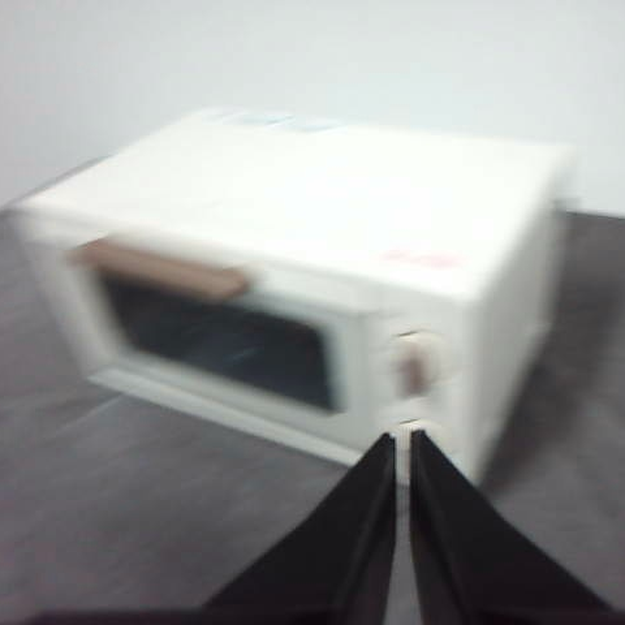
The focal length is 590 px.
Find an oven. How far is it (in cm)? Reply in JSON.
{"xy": [298, 287], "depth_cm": 36.3}
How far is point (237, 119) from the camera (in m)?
0.555
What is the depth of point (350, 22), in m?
0.722
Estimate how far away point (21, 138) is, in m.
1.052
